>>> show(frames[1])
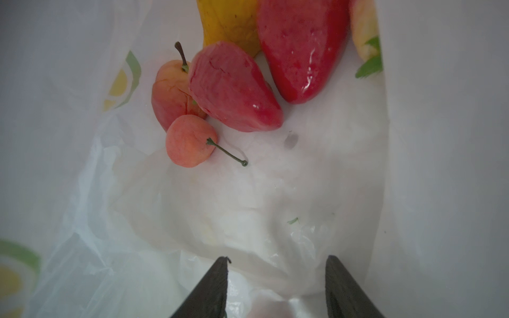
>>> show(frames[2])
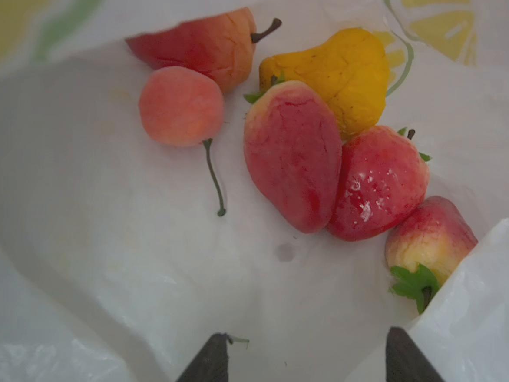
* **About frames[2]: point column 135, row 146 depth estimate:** 0.16m
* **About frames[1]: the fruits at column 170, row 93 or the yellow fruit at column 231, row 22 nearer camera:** the yellow fruit
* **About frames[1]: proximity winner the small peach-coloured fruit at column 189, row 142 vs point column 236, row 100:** point column 236, row 100
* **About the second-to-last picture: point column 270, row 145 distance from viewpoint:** 0.13m
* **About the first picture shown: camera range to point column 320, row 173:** 0.11m
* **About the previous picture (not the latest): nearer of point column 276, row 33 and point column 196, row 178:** point column 276, row 33
